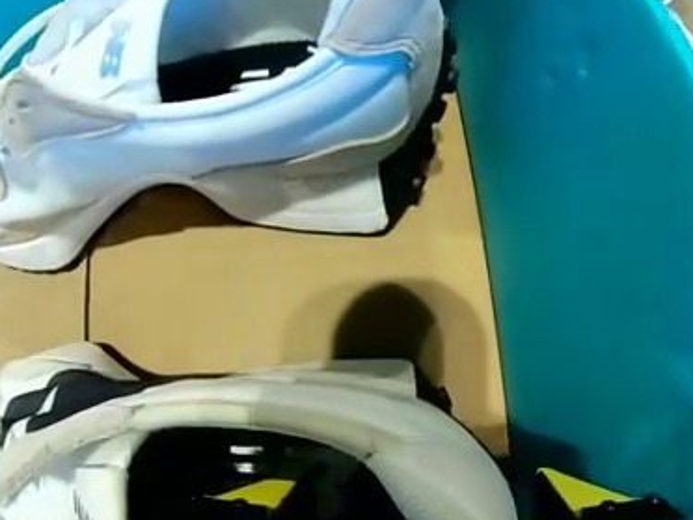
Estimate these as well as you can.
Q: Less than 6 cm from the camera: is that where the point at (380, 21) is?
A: No.
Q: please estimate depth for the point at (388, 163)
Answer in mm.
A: 154
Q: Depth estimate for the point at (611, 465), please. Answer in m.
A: 0.083
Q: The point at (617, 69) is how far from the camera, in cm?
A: 7.6
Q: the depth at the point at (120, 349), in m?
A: 0.171
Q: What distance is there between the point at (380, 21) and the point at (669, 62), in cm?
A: 6.9
